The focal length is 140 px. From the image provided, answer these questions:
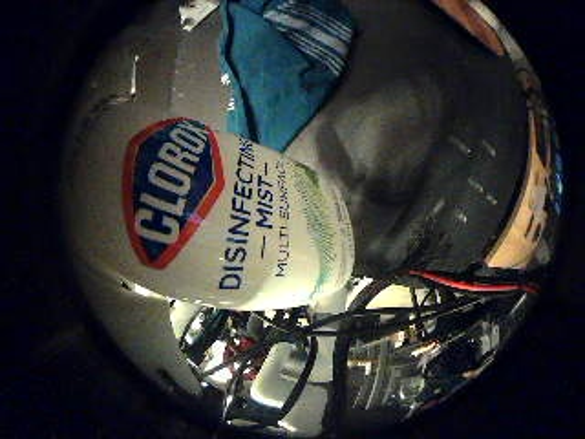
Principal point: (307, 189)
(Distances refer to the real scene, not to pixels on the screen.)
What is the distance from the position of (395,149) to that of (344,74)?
0.132 metres

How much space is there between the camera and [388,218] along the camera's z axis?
0.208 meters

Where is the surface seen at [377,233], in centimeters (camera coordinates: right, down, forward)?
(11.9, 8.7, 22.2)

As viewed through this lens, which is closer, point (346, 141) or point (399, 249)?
point (346, 141)

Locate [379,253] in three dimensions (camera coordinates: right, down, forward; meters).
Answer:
(0.134, 0.135, 0.233)

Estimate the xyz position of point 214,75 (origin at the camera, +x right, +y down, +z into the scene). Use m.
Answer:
(-0.218, -0.245, 0.211)

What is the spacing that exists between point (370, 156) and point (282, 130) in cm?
14.1

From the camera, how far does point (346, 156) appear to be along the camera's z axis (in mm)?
200

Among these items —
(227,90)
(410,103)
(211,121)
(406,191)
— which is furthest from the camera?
(211,121)

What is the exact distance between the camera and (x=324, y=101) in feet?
0.591

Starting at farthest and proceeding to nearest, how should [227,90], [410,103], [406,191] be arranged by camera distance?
[227,90] > [406,191] > [410,103]

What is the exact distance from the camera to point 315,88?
0.165 m

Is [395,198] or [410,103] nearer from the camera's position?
[410,103]

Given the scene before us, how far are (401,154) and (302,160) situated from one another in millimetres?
153

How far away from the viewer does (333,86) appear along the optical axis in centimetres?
16.2

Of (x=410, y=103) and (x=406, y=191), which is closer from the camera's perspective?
(x=410, y=103)

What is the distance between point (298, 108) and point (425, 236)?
309mm

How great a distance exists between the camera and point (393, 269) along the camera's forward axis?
0.768ft

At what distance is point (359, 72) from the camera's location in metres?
0.154

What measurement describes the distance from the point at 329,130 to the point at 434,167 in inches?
6.75

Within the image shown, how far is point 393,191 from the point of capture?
0.193 meters

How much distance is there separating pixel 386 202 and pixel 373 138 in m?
0.102

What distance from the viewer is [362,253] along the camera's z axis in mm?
243
